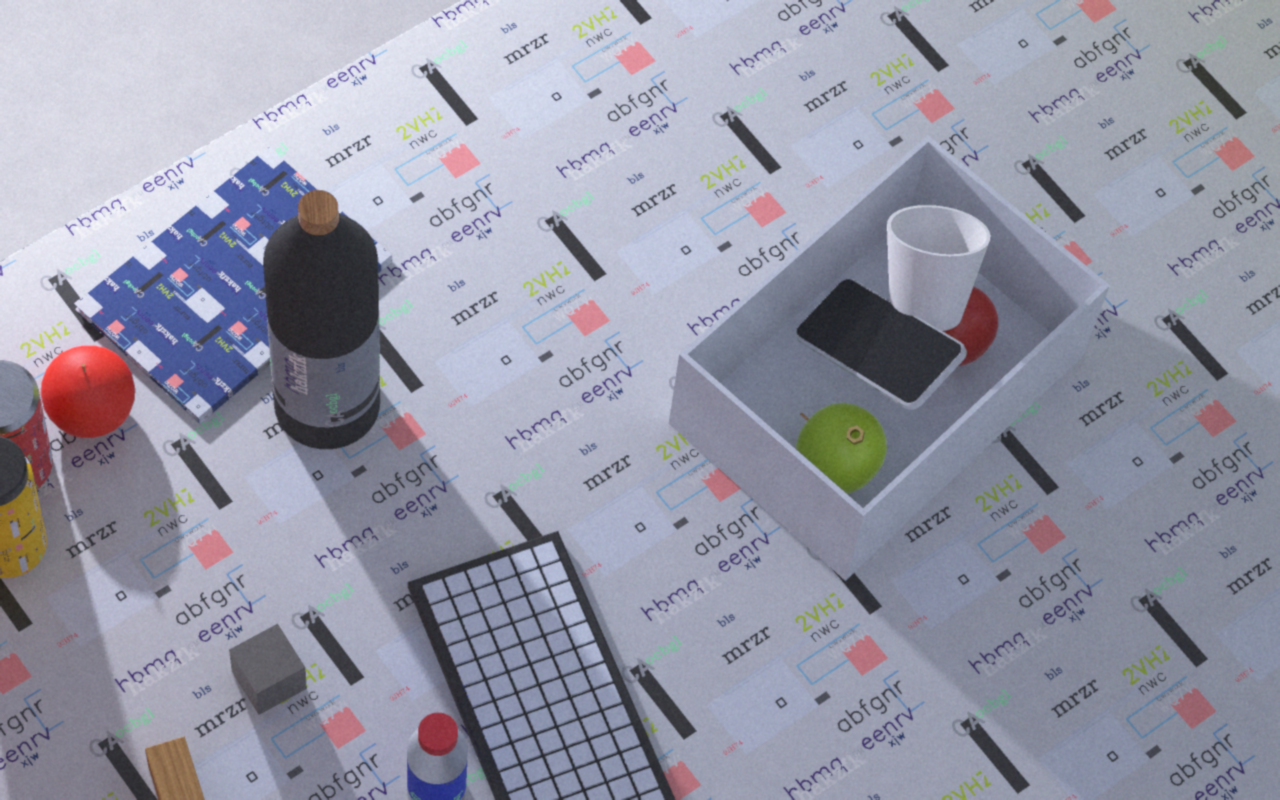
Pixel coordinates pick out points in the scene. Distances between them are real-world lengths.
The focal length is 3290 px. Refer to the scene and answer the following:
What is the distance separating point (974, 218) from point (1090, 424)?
0.692 feet

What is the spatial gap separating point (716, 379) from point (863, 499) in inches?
6.22

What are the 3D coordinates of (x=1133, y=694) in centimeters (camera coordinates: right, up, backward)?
(39.6, -23.7, -264.0)

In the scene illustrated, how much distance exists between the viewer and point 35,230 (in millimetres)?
3717

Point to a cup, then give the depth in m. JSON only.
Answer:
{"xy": [934, 262], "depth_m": 2.628}

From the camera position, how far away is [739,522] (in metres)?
2.690

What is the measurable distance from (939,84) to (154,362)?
2.413 ft

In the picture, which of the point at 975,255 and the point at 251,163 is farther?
the point at 251,163

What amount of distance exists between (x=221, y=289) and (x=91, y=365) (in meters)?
0.155

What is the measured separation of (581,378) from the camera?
9.000 feet

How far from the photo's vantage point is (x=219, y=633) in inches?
102.94

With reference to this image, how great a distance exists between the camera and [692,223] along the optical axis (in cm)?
282.1

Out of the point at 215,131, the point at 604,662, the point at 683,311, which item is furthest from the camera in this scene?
the point at 215,131

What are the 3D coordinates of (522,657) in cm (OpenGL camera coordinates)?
(-9.3, -20.4, -260.3)

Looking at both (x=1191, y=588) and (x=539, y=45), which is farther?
(x=539, y=45)

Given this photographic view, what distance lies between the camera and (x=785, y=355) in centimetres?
276.2

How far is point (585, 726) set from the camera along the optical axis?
2579 millimetres

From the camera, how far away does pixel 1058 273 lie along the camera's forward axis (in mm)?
2716
